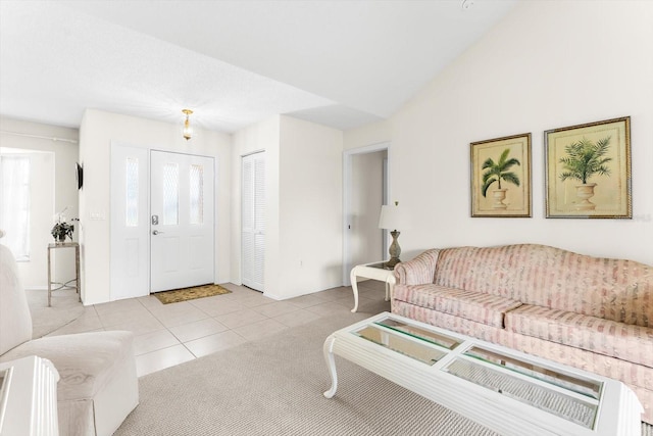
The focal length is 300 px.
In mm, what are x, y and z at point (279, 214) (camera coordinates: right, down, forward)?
(-650, -42, 4066)

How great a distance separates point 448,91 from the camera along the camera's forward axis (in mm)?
3518

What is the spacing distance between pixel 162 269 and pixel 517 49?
5228mm

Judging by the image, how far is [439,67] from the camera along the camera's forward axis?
3525mm

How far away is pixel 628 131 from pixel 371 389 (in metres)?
2.85

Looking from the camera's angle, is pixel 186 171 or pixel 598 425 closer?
pixel 598 425

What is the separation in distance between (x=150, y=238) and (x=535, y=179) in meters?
4.87

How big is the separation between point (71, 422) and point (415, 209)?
11.6ft

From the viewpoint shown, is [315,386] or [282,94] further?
[282,94]

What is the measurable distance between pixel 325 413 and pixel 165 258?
12.0 feet

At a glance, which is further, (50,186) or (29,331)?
(50,186)

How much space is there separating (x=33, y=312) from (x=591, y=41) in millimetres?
6390

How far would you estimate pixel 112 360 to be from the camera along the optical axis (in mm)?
1533

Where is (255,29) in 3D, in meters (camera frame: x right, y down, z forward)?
(-0.60, -1.59, 2.50)

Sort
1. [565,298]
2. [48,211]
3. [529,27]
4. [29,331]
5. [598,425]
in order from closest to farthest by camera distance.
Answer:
[598,425], [29,331], [565,298], [529,27], [48,211]

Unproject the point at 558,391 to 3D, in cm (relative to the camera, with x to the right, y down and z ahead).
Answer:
(108, 80, 138)

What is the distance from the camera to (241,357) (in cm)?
245

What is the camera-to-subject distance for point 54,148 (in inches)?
178

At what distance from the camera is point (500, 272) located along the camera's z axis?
2.82 meters

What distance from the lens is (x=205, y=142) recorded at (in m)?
4.82

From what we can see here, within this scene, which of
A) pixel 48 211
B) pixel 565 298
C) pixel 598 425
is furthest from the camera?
pixel 48 211

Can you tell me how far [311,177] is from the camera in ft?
14.6

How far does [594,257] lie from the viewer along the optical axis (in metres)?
2.47
